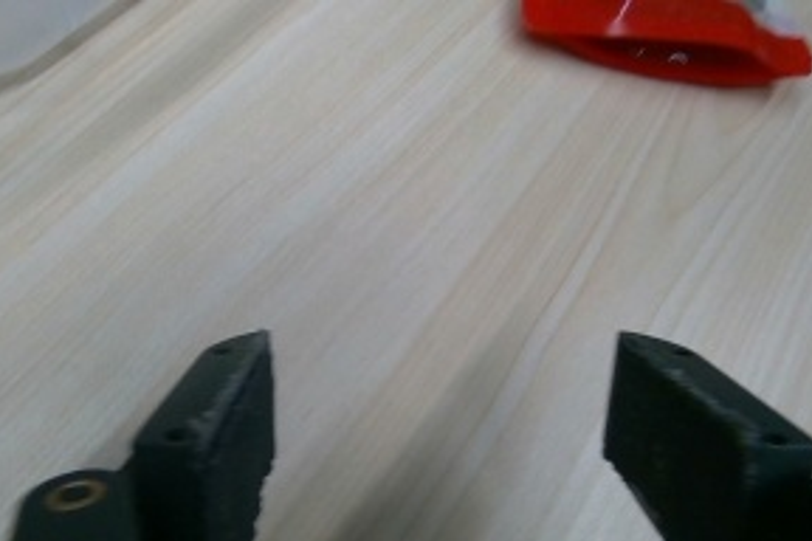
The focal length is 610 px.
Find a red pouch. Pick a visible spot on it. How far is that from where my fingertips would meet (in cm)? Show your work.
Where the fingertips would meet: pixel (441, 379), depth ≈ 11.4 cm
Red pouch: pixel (689, 40), depth ≈ 17.3 cm
Forward = object depth − fingertip depth = 17.3 − 11.4 = 5.9 cm
Right of the fingertips ≈ 7.6 cm
Down from the fingertips ≈ -9.2 cm
Total distance = √(forward² + right² + down²) = √(5.9² + 7.6² + (-9.2)²) = 13.3 cm
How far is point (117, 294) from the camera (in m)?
0.14
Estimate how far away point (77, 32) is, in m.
0.16
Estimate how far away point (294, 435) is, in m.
0.13
